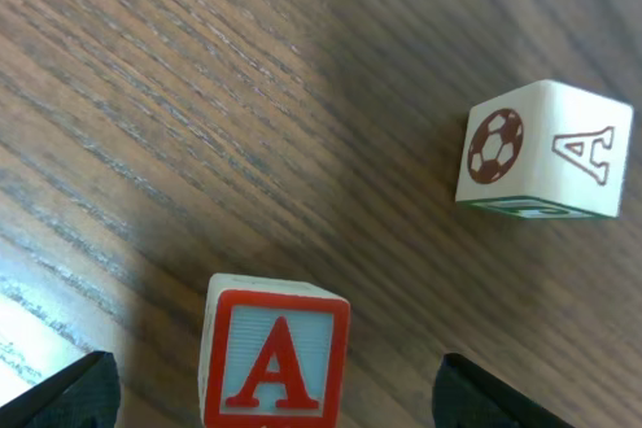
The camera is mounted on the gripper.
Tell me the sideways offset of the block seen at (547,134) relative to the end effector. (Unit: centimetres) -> 7.0 cm to the right, more or less.
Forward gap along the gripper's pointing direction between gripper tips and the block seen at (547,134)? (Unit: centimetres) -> 3.4 cm along the approach axis.
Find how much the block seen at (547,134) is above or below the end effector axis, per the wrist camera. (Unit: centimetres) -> 4.7 cm up relative to the gripper axis.
